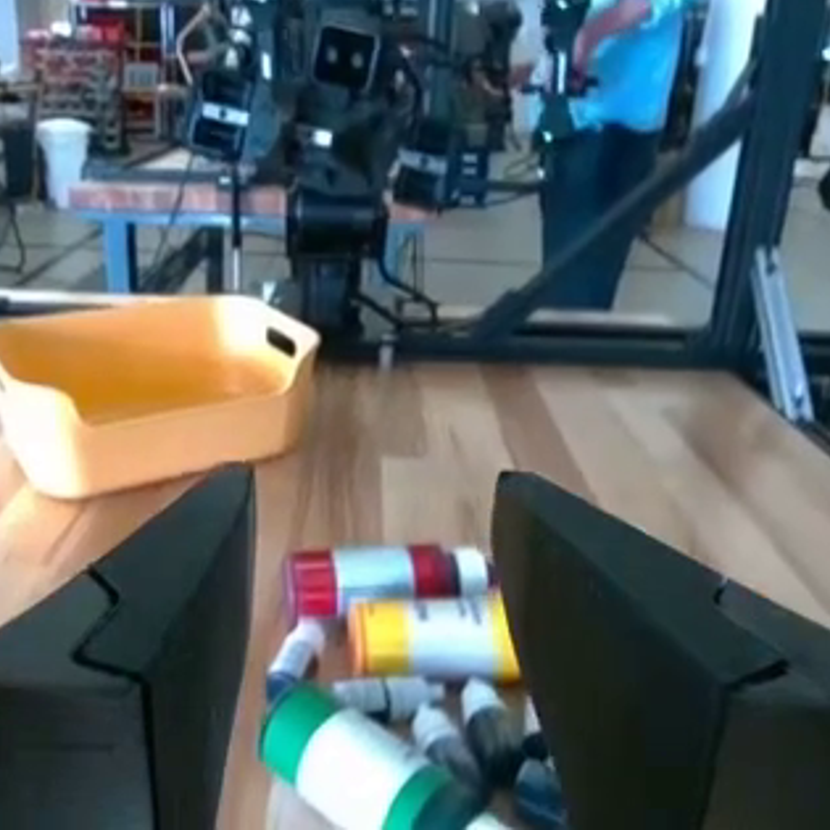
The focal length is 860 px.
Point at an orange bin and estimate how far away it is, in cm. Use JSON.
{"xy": [154, 391], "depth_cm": 64.8}
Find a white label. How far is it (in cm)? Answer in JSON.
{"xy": [357, 765], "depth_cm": 28.2}
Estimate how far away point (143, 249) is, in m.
2.175
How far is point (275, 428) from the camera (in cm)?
56.7
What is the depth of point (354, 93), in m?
0.587
